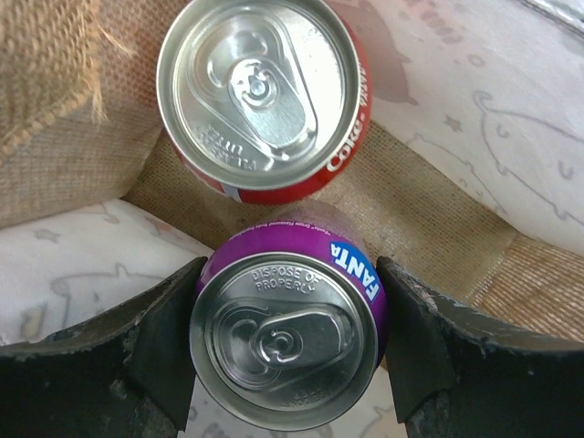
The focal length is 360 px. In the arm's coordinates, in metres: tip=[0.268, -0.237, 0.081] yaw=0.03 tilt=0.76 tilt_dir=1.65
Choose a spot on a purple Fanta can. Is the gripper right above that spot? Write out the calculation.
Purple Fanta can: at (287, 351)
Going straight down, the gripper lands at: (291, 264)
Error right in the image: about 0.002 m
Error up in the image: about -0.010 m
Image right, in the arm's axes = (cos(yaw), sin(yaw)) = (cos(0.03), sin(0.03)) = (1.000, 0.030)
Image up, in the arm's axes = (-sin(yaw), cos(yaw)) = (-0.030, 1.000)
Move = error right * image right + error up * image up = 0.002 * (1.000, 0.030) + (-0.010) * (-0.030, 1.000) = (0.002, -0.010) m
New position = tip + move = (0.268, -0.237) + (0.002, -0.010) = (0.270, -0.247) m
Length of the move = sqrt(0.002^2 + (-0.010)^2) = 0.010 m
Lined up (within 0.02 m)? 0.010 < 0.02, so yes
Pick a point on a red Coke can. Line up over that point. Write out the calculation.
Red Coke can: at (260, 91)
Going straight down, the gripper lands at: (291, 264)
Error right in the image: about -0.004 m
Error up in the image: about 0.059 m
Image right, in the arm's axes = (cos(yaw), sin(yaw)) = (cos(0.03), sin(0.03)) = (1.000, 0.030)
Image up, in the arm's axes = (-sin(yaw), cos(yaw)) = (-0.030, 1.000)
Move = error right * image right + error up * image up = -0.004 * (1.000, 0.030) + 0.059 * (-0.030, 1.000) = (-0.006, 0.059) m
New position = tip + move = (0.268, -0.237) + (-0.006, 0.059) = (0.262, -0.178) m
Length of the move = sqrt((-0.006)^2 + 0.059^2) = 0.059 m
Lined up before moving (within 0.02 m)? 0.059 >= 0.02, so no
